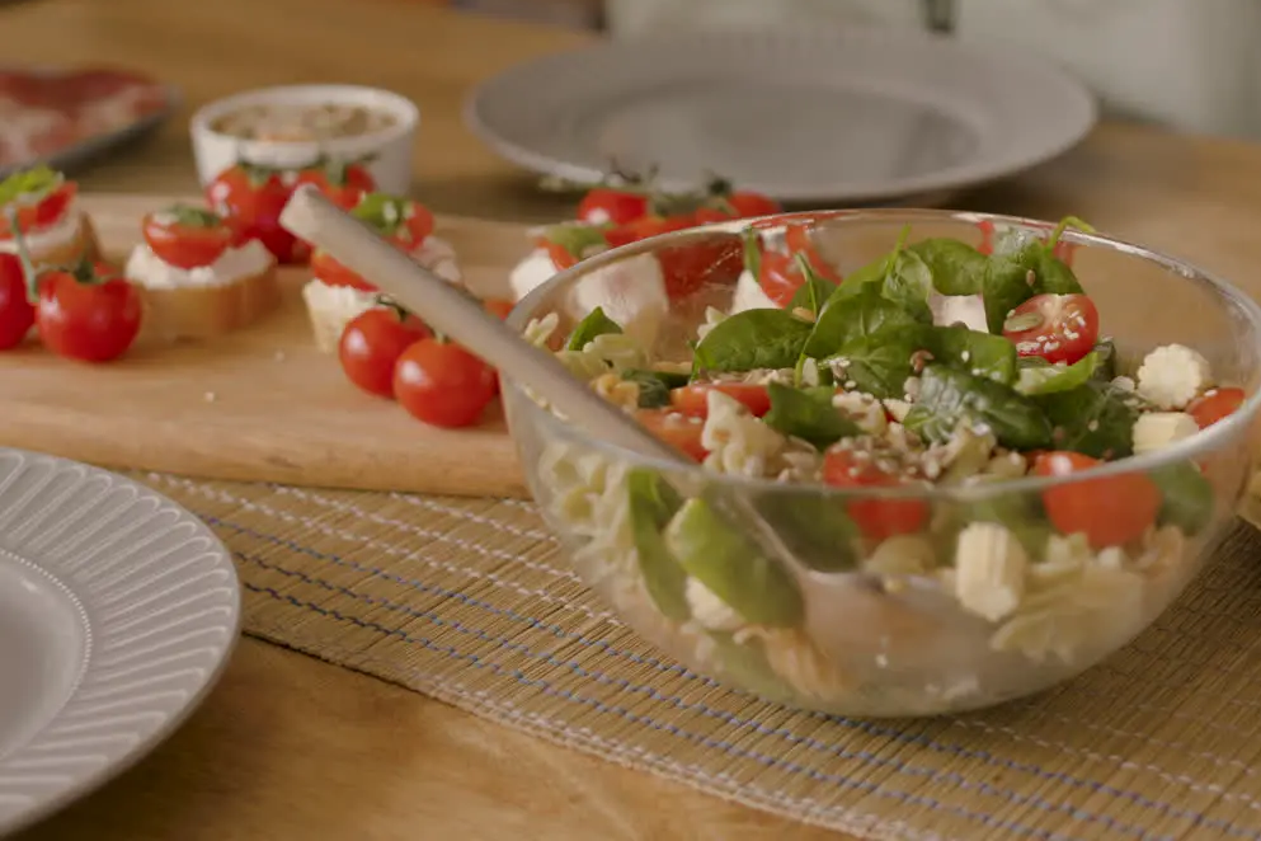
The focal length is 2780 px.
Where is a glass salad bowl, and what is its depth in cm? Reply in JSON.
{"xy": [893, 451], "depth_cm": 74.4}
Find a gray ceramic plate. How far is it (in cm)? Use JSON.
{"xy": [787, 111], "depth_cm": 131.0}
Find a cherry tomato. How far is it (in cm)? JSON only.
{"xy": [1097, 499], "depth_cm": 70.8}
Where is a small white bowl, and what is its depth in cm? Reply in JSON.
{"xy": [301, 153], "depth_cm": 115.4}
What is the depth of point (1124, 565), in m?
0.73
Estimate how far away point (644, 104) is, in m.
1.31
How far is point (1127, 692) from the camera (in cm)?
79.3
